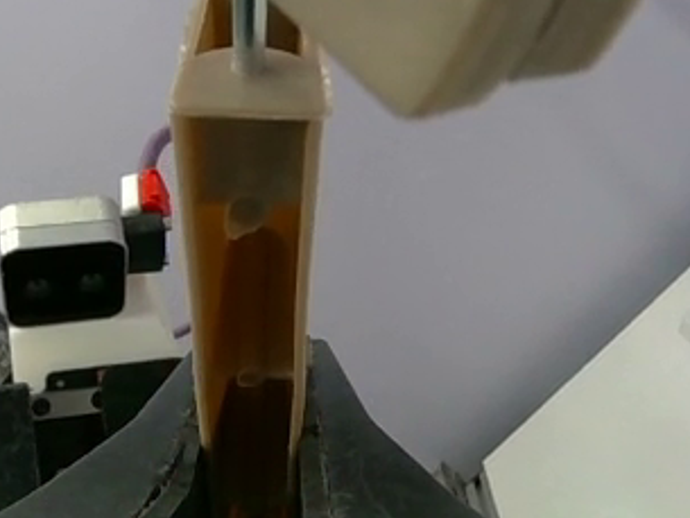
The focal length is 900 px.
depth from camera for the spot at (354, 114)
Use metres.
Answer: 0.733 m
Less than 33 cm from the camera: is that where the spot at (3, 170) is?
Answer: no
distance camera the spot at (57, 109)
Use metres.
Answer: 0.721 m
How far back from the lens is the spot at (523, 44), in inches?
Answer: 2.7 in
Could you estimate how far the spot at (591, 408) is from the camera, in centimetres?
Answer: 73.3 cm
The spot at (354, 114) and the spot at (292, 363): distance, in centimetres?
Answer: 64.3 cm
